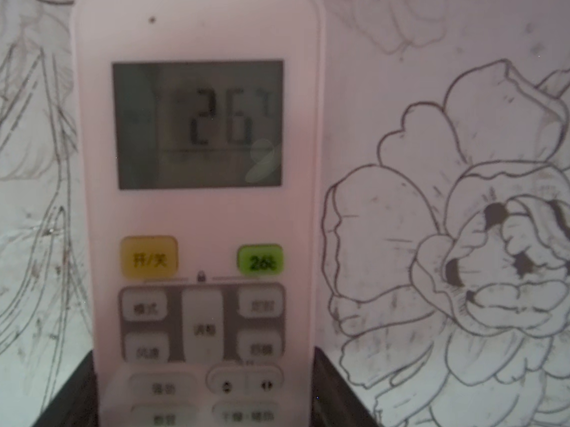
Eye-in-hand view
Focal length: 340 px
What's the distance to the spot at pixel [206, 267] from the camera position? Roughly is fine.
Answer: ~8 centimetres
Between the spot at pixel [348, 298] and the spot at pixel [265, 60], which is at greater depth?
Answer: the spot at pixel [348, 298]
Between the spot at pixel [536, 426] and the spot at pixel [309, 418], which is further from where the shot was taken?
Answer: the spot at pixel [536, 426]
